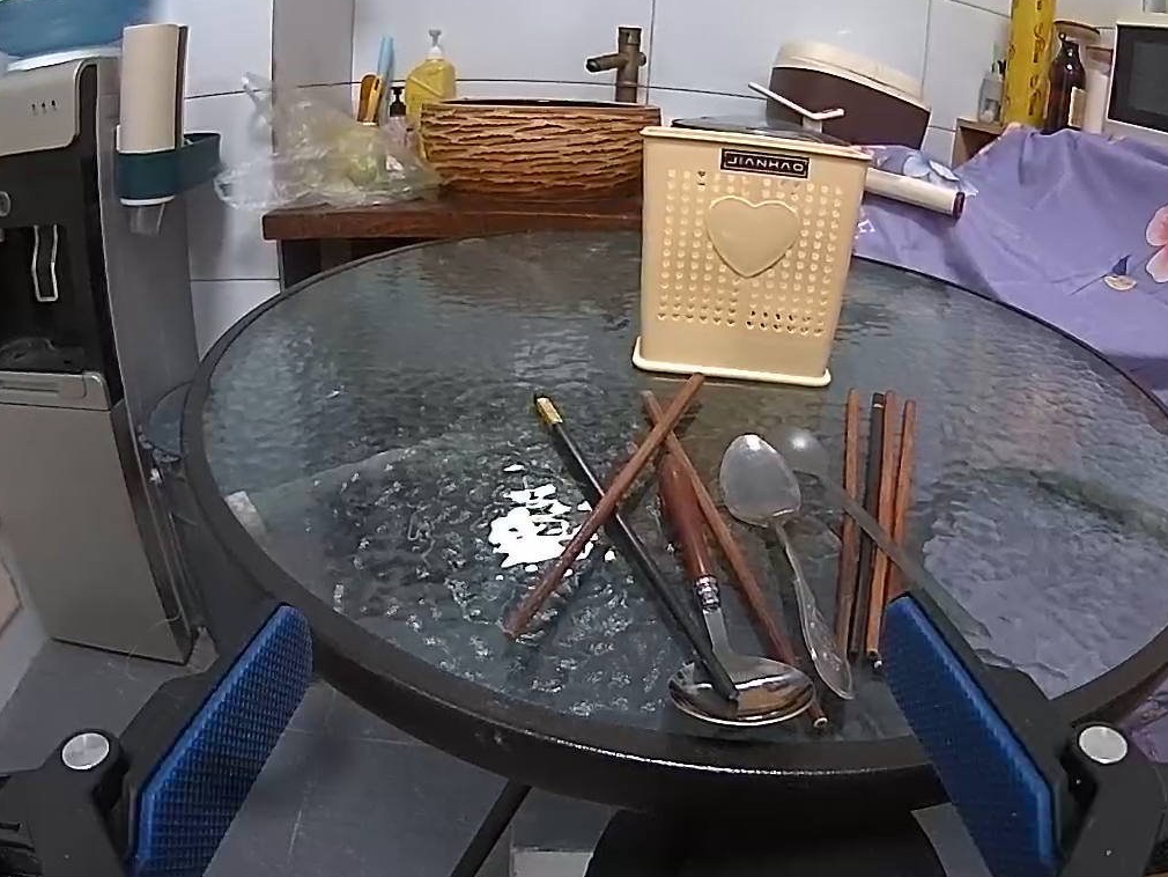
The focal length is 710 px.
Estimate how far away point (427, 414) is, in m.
0.402
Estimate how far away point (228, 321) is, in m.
1.048
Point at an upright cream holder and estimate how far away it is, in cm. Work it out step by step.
Position in the image: (746, 255)
Edges: (643, 246), (849, 265)
Span in the image = sqrt((849 - 643)^2 + (265 - 246)^2) = 207 px
Physical span ≈ 13.1 cm
Depth = focal length * physical span / span in the image = 710 * 13.1 / 207 = 44.9 cm
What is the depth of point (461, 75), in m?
1.278
